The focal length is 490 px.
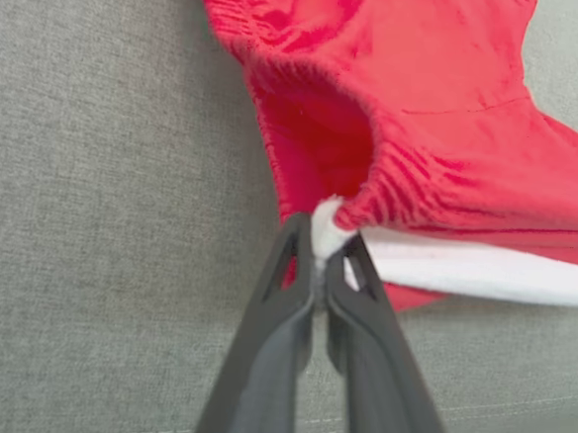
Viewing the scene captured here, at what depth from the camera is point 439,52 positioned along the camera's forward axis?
0.281 meters

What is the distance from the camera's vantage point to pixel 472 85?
29.0 centimetres

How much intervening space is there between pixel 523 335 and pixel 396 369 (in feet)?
0.823

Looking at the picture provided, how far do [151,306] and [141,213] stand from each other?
3.3 cm

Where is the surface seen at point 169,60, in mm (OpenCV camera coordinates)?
(-46, -60, 186)

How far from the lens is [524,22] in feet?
1.153

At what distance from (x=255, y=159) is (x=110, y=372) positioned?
0.095 metres

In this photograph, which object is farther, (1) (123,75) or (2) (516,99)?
(2) (516,99)

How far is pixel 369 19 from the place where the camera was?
24.2 cm

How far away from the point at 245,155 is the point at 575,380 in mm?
279

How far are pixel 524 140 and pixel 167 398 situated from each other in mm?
243

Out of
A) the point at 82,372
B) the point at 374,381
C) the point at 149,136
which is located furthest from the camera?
the point at 149,136

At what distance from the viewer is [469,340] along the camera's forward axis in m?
0.256

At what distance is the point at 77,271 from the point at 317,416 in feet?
0.359

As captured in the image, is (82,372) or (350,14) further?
(350,14)

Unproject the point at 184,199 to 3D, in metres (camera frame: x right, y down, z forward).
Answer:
(-0.038, -0.007, 0.180)

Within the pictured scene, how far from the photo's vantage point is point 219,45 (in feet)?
0.652

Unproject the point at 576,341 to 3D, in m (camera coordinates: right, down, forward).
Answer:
(0.194, 0.084, 0.318)

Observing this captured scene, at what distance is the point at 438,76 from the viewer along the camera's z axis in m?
0.273

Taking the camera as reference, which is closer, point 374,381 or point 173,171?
point 374,381

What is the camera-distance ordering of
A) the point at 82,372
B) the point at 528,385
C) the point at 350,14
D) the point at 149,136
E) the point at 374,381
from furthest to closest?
the point at 528,385
the point at 350,14
the point at 149,136
the point at 82,372
the point at 374,381

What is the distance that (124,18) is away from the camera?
0.179 metres

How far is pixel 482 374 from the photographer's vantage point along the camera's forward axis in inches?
10.24
